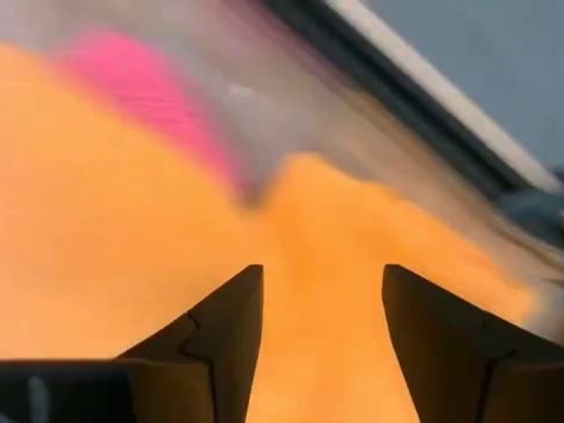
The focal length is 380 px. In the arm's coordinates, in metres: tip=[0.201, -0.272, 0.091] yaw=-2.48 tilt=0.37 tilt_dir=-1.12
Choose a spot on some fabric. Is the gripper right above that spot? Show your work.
Fabric: pixel (86, 233)
Where the gripper would land: (297, 248)
Error right in the picture ≈ -0.111 m
Error up in the picture ≈ 0.009 m
Picture right, in the arm's axes = (cos(yaw), sin(yaw)) = (cos(-2.48), sin(-2.48)) = (-0.789, -0.614)
Picture up, in the arm's axes = (-sin(yaw), cos(yaw)) = (0.614, -0.789)
Move = error right * picture right + error up * picture up = -0.111 * (-0.789, -0.614) + 0.009 * (0.614, -0.789) = (0.093, 0.061) m
Target = tip + move = (0.201, -0.272) + (0.093, 0.061) = (0.294, -0.211) m
Length of the move = sqrt(0.093^2 + 0.061^2) = 0.111 m
Lined up (within 0.02 m)? 0.111 >= 0.02, so no
